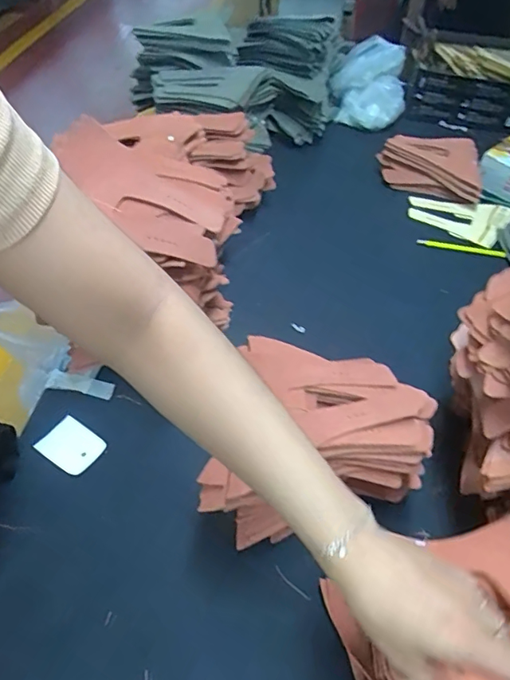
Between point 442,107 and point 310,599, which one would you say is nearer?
point 310,599

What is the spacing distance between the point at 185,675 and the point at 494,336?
41.3 cm

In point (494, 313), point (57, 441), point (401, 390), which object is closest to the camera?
point (494, 313)

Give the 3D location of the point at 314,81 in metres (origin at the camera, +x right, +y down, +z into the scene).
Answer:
(0.118, -0.513, 0.979)

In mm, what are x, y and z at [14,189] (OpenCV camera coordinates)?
(-117, -73, 240)

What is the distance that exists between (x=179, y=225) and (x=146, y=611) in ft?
1.273

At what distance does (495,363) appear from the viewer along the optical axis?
436mm

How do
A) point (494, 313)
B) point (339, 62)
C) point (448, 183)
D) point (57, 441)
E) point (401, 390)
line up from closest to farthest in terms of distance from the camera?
1. point (494, 313)
2. point (401, 390)
3. point (57, 441)
4. point (448, 183)
5. point (339, 62)

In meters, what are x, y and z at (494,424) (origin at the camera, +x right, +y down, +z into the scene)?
(0.217, 0.077, 0.448)

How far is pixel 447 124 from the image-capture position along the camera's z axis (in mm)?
1108

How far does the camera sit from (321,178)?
3.487 feet

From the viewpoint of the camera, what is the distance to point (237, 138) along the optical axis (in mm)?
844

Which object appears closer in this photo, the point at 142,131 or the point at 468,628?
the point at 468,628

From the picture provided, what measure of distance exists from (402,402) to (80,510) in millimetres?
359

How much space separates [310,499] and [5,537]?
0.364 m

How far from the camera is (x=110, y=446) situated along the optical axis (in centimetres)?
58.1

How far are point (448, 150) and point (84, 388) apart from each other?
758 millimetres

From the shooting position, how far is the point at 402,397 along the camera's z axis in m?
0.485

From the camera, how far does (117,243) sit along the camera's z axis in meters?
0.299

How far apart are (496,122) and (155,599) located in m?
1.115

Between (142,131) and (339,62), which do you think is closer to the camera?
(142,131)

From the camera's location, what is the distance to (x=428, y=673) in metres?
0.308

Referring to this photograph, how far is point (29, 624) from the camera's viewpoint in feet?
1.526
